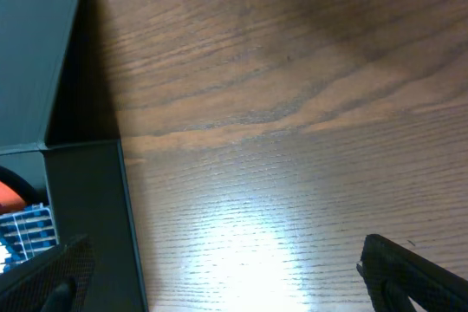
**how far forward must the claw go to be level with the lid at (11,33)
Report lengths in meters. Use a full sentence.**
In the gripper's forward direction, the gap from the tips to the lid at (11,33) measures 0.191 m.

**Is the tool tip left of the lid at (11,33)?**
No

